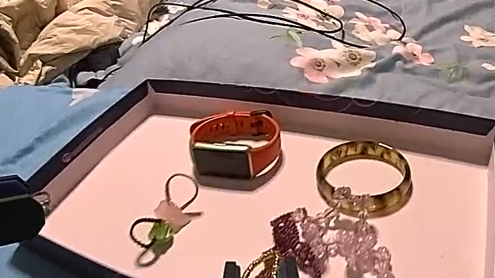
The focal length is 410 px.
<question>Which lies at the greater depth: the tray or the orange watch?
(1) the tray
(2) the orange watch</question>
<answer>(2)</answer>
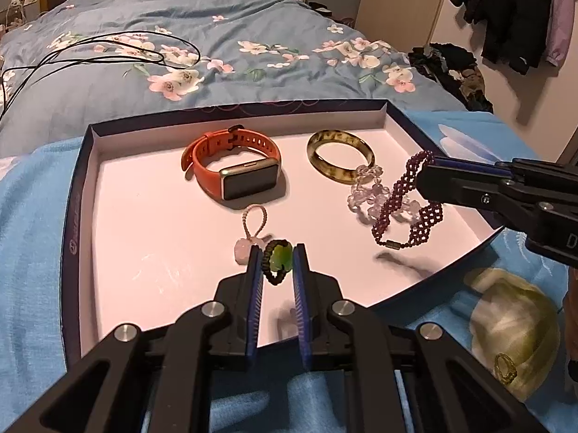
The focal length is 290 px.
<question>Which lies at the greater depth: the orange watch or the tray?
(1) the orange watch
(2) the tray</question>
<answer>(1)</answer>
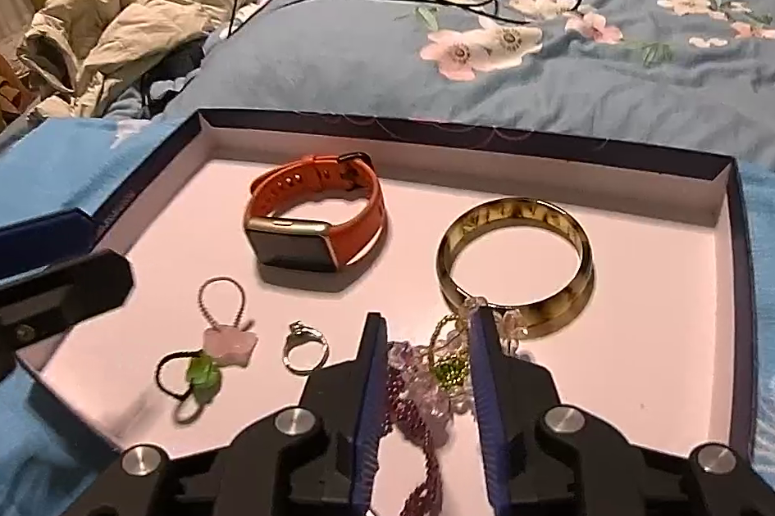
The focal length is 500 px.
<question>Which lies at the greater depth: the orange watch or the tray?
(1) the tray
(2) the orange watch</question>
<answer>(2)</answer>
